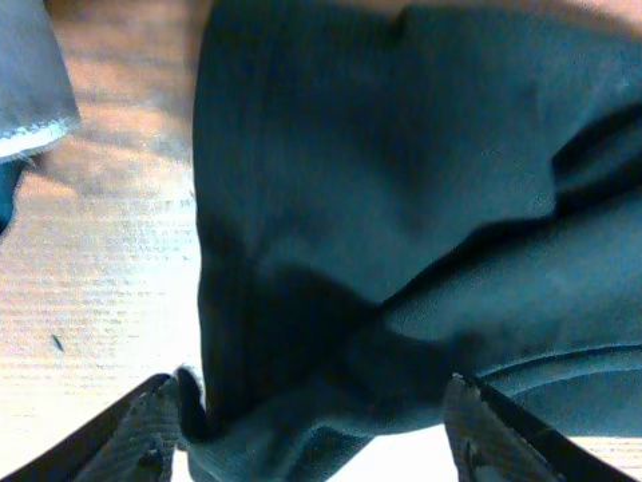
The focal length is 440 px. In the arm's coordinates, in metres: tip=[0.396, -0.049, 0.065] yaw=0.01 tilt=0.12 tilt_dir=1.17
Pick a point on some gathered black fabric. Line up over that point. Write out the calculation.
Gathered black fabric: at (466, 161)
Going straight down, the gripper lands at: (302, 273)
Gap right in the picture ≈ 0.053 m
Gap up in the picture ≈ 0.041 m
Picture right, in the arm's axes = (cos(yaw), sin(yaw)) = (cos(0.01), sin(0.01)) = (1.000, 0.010)
Picture up, in the arm's axes = (-sin(yaw), cos(yaw)) = (-0.010, 1.000)
Move = gap right · picture right + gap up · picture up = 0.053 · (1.000, 0.010) + 0.041 · (-0.010, 1.000) = (0.053, 0.042) m
New position = tip + move = (0.396, -0.049) + (0.053, 0.042) = (0.449, -0.007) m
Length of the move = √(0.053² + 0.042²) = 0.068 m
Lined up to begin with (within 0.02 m)? 0.068 ≥ 0.02, so no
